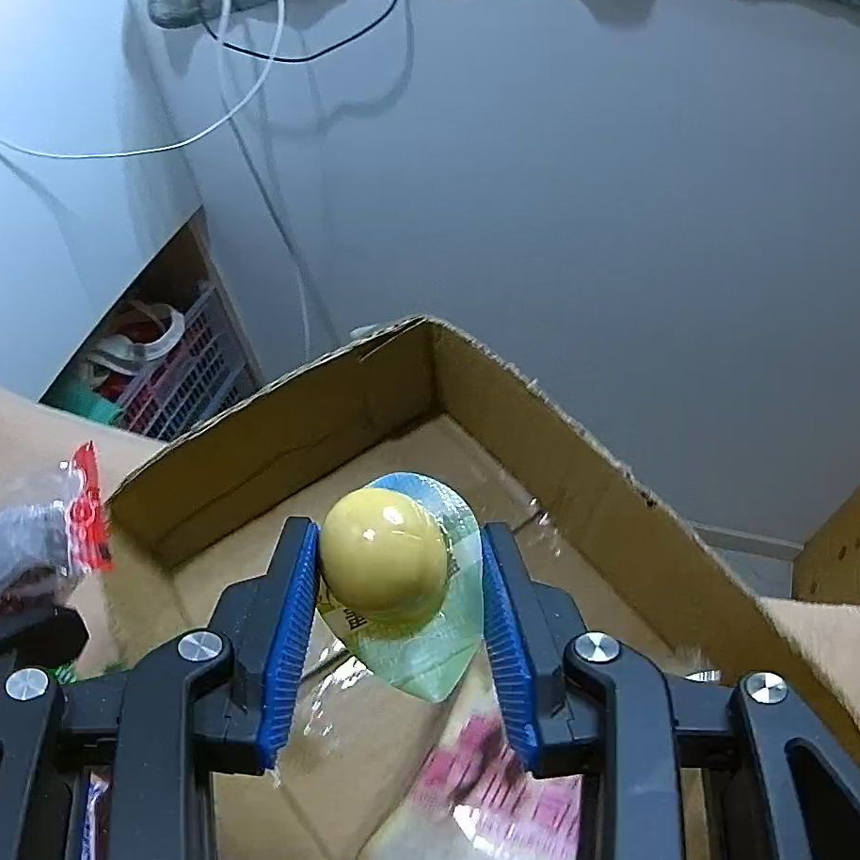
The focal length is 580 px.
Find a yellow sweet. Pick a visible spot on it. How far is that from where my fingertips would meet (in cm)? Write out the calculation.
Where the fingertips would meet: pixel (395, 550), depth ≈ 12.9 cm
Yellow sweet: pixel (384, 558), depth ≈ 10.9 cm
Ahead = object depth − fingertip depth = 10.9 − 12.9 = -2.0 cm
Right of the fingertips ≈ -0.2 cm
Down from the fingertips ≈ -0.4 cm
Distance = √(ahead² + right² + down²) = √((-2.0)² + (-0.2)² + (-0.4)²) = 2.0 cm
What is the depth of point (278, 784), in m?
0.183
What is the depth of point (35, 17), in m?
0.387
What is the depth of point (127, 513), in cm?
21.4
